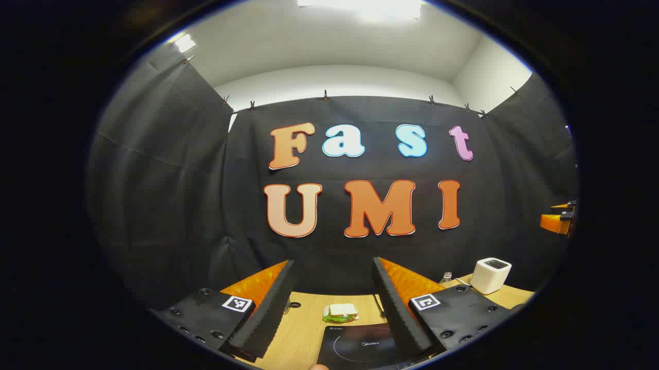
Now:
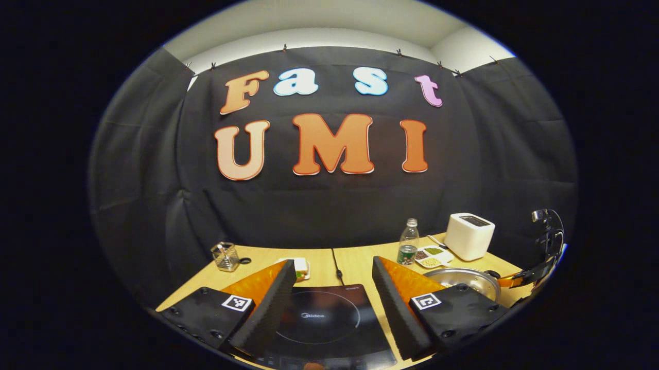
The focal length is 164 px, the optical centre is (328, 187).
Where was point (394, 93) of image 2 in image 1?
[431, 152]
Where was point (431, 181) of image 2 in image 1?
[461, 233]
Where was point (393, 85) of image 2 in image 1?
[431, 143]
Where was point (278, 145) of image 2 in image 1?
[328, 206]
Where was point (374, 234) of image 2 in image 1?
hidden
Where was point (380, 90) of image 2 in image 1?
[421, 151]
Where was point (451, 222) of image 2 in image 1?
[477, 268]
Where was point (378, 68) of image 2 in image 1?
[417, 124]
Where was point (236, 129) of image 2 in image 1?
[287, 188]
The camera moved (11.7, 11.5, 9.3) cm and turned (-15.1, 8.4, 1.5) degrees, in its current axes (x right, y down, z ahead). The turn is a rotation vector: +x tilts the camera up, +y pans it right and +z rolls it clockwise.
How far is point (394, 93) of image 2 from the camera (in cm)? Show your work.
Match in image 1: (431, 152)
Lens distortion: too large to triangulate
Depth ~ 66.3 cm
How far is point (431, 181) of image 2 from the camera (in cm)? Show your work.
Match in image 1: (461, 233)
Lens distortion: too large to triangulate
Depth ~ 69.1 cm
